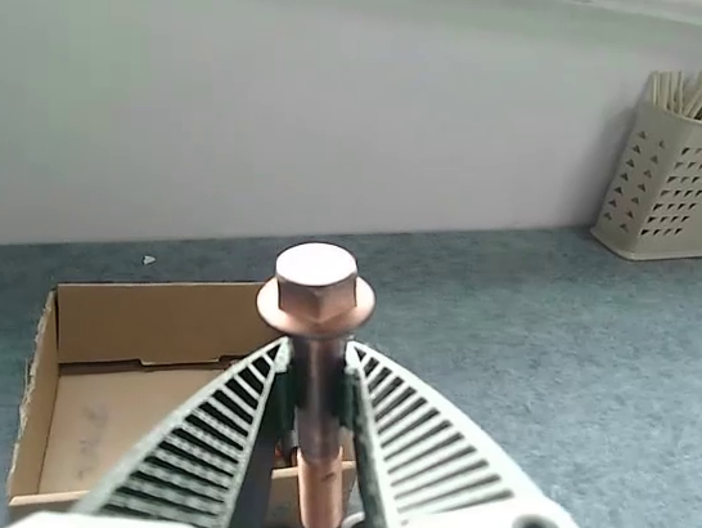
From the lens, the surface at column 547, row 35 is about 0.53 m away.
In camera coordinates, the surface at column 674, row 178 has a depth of 0.59 m.
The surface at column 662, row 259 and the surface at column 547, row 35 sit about 0.29 m from each other.
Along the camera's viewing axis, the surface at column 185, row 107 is 0.45 m out.
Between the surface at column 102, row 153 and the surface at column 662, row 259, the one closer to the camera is the surface at column 102, row 153.
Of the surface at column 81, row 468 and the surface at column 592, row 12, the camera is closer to the surface at column 81, row 468.
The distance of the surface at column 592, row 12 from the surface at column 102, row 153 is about 0.44 m.
